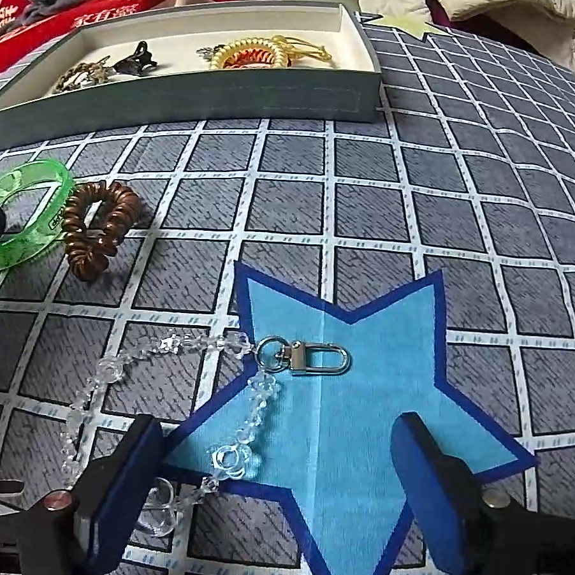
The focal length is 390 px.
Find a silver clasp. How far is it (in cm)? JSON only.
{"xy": [294, 353], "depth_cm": 13.5}
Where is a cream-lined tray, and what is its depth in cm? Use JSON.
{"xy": [181, 88], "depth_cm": 20.1}
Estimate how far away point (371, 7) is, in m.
0.517
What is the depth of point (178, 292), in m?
0.153
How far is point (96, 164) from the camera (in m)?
0.202
